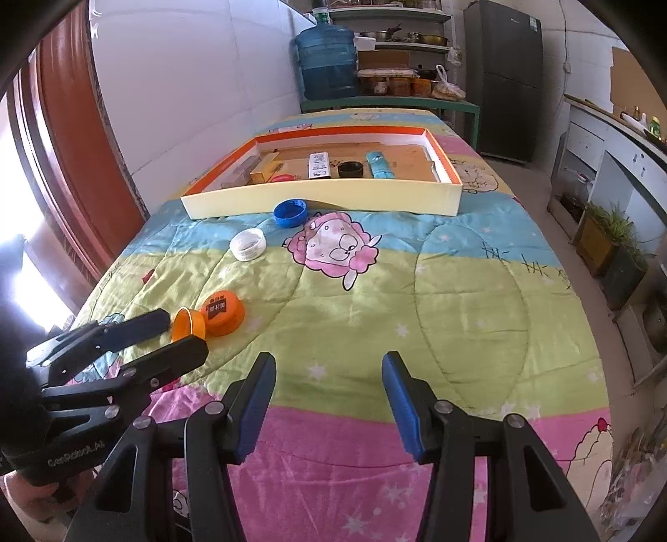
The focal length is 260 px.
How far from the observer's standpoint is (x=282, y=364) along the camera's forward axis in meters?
0.138

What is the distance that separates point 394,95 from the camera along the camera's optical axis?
882 millimetres

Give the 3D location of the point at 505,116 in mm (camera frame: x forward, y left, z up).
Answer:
(1296, -1379, 1381)

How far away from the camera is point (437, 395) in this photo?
4.52 inches

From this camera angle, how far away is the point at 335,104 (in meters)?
0.903

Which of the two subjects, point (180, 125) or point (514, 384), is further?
point (180, 125)

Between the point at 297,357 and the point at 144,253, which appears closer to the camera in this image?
the point at 297,357

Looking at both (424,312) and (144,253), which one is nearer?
(424,312)

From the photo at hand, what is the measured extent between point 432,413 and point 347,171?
0.268m

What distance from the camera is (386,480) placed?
0.091 meters

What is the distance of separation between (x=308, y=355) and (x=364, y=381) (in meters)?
0.035

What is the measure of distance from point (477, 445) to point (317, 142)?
1.469ft

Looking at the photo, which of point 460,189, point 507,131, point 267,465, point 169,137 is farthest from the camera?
point 507,131

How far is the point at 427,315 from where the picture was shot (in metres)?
0.148

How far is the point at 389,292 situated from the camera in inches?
6.44

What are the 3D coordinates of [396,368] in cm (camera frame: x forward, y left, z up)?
(10.2, -2.7, -3.2)

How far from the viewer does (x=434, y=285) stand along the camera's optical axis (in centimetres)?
16.3

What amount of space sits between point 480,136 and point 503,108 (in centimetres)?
34.4

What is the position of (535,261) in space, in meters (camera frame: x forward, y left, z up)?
(0.165, -0.173, 0.025)

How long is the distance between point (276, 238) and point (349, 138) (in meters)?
0.269

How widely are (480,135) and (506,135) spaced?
24.9 cm

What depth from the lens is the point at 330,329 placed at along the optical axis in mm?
150

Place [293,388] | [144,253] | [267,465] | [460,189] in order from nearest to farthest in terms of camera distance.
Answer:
[267,465] < [293,388] < [460,189] < [144,253]
